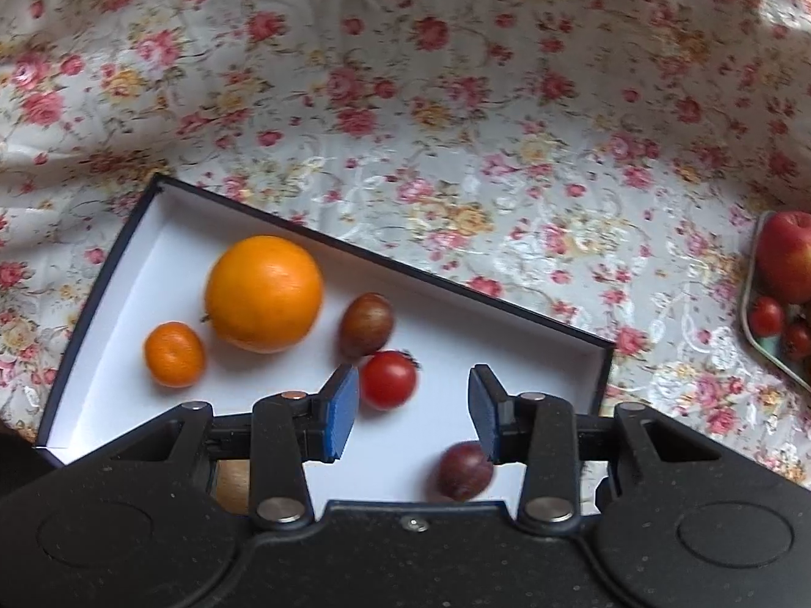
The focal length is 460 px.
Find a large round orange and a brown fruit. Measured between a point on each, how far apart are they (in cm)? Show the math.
Large round orange: at (264, 288), depth ≈ 23.1 cm
Brown fruit: at (366, 321), depth ≈ 25.8 cm
Offset across the image ≈ 5.5 cm
Depth offset = 25.8 - 23.1 = 2.7 cm
Total distance = sqrt(offset across the image^2 + depth offset^2) = sqrt(5.5^2 + 2.7^2) = 6.1 cm
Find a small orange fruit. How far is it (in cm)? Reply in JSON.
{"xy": [173, 349], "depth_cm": 24.3}
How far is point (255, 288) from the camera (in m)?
0.230
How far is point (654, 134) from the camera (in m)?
0.351
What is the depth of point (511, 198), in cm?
33.5
